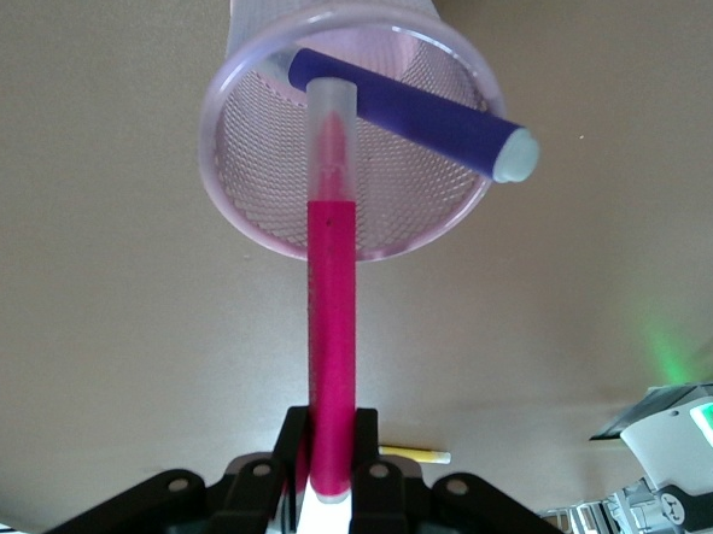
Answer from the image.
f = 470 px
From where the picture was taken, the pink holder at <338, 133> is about 4.9 inches away.
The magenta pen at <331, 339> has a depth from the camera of 5.2 inches.
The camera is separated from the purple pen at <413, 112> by 4.8 inches.
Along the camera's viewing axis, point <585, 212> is 11.9 inches out.
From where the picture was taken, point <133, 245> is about 11.3 inches away.
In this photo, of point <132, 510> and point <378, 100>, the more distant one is point <378, 100>.
